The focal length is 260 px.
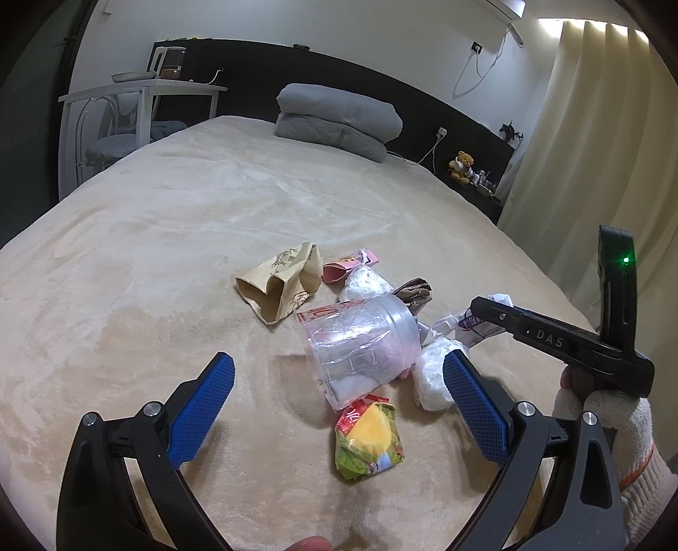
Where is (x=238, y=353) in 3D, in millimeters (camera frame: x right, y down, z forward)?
(-82, 57, 195)

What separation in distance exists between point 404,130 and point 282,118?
36.34 inches

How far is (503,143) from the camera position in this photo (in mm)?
1743

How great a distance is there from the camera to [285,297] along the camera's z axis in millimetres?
230

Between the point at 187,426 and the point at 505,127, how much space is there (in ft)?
8.632

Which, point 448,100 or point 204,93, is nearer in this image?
point 204,93

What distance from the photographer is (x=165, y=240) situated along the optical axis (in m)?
0.269

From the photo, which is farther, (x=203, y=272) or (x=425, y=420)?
(x=203, y=272)

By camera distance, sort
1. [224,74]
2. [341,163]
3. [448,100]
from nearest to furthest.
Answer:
[341,163], [224,74], [448,100]

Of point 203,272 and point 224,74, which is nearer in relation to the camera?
point 203,272

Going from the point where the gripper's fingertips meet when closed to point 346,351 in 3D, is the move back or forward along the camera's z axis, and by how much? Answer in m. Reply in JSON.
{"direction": "forward", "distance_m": 0.023}

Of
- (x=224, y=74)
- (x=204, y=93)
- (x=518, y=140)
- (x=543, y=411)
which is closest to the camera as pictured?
(x=543, y=411)

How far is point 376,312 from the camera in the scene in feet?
0.567

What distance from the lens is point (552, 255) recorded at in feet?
4.245

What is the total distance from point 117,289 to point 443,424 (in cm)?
33.2

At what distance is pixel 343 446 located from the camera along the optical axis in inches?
5.78

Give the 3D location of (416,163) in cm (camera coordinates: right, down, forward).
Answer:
(55.2, -86.4, 170.8)

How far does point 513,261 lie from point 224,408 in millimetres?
827

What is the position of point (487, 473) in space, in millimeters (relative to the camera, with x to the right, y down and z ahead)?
(137, 177, 166)

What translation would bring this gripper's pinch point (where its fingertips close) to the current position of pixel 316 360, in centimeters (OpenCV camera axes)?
(-1.4, 1.1, 1.9)

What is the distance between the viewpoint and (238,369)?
18.3cm

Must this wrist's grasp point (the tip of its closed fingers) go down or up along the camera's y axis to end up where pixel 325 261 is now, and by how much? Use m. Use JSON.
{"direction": "up", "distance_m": 0.062}

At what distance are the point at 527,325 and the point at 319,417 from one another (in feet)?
0.535

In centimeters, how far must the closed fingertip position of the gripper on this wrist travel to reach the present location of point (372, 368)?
4.3

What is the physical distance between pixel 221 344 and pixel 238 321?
3.1 centimetres

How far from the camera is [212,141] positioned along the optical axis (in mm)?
728

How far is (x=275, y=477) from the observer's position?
5.15 inches
